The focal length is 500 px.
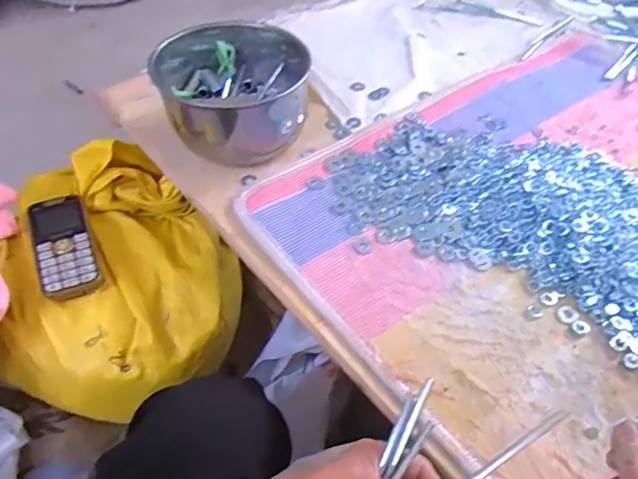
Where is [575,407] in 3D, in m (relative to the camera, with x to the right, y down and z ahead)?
(0.208, 0.136, 0.381)

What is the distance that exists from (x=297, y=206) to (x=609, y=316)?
1.048ft

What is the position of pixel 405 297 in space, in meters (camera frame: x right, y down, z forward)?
(0.081, 0.054, 0.452)

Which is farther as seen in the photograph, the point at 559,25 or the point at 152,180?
the point at 559,25

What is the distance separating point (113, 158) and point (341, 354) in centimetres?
36.5

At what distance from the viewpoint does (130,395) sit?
529 mm

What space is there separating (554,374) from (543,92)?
44.0cm

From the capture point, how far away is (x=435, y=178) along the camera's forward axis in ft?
1.805

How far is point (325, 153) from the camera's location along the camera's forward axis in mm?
585

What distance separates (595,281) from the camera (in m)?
0.449

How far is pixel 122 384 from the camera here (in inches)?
20.27

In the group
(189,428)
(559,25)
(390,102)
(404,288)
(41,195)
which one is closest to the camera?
(189,428)

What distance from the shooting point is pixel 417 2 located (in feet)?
2.809

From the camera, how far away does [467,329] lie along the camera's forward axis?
43.1cm

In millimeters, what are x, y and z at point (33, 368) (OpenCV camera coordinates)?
(-294, 135, 536)

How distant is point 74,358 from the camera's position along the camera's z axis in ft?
1.702

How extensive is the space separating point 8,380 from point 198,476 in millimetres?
298

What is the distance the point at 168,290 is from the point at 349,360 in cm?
23.3

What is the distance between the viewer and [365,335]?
1.397ft

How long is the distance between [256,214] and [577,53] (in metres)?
0.570

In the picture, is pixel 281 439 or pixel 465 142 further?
pixel 465 142

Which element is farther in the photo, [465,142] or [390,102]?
[390,102]

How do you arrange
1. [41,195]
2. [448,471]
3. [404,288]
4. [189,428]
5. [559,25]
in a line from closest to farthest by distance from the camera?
[448,471] < [189,428] < [404,288] < [41,195] < [559,25]
